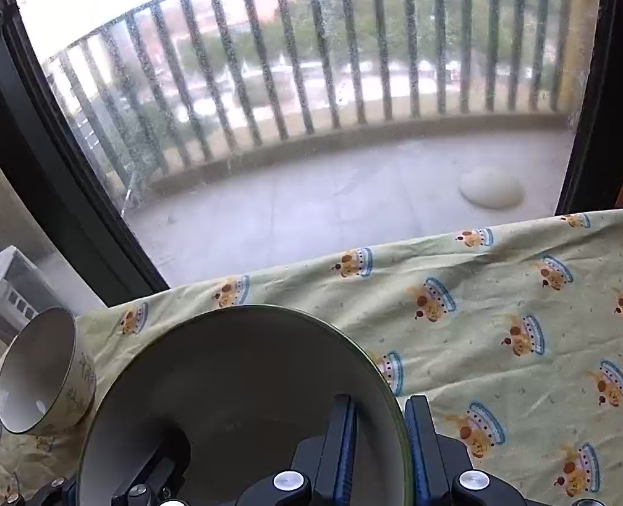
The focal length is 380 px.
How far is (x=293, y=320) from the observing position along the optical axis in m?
0.125

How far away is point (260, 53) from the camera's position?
409 millimetres

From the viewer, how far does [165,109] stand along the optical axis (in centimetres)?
44.7

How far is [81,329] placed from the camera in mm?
379

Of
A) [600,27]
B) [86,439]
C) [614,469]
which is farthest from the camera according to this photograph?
[600,27]

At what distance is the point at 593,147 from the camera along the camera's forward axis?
43.4 cm

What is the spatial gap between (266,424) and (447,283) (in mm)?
223

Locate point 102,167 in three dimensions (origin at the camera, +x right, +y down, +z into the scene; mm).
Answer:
(-308, -134, 489)

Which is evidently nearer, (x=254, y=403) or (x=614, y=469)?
(x=254, y=403)

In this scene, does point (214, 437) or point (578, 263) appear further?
point (578, 263)

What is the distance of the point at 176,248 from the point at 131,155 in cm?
18.0

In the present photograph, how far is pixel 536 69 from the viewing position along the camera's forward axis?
0.398 metres

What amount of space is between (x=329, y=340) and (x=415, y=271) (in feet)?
0.737

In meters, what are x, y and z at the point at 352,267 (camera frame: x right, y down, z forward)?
(0.037, 0.013, 0.344)

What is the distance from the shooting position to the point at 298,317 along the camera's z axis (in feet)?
0.409

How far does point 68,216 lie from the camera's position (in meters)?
0.450

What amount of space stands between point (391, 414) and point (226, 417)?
7.4 centimetres

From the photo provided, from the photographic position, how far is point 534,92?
42.4cm

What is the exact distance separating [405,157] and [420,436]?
486 millimetres

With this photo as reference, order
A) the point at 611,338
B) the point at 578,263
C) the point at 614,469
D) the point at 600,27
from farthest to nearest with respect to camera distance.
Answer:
1. the point at 600,27
2. the point at 578,263
3. the point at 611,338
4. the point at 614,469

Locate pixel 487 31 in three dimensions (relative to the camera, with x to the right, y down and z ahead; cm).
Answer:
(19.7, -28.3, 37.5)

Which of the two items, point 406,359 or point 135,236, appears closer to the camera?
point 406,359

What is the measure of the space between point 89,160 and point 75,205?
0.069 metres
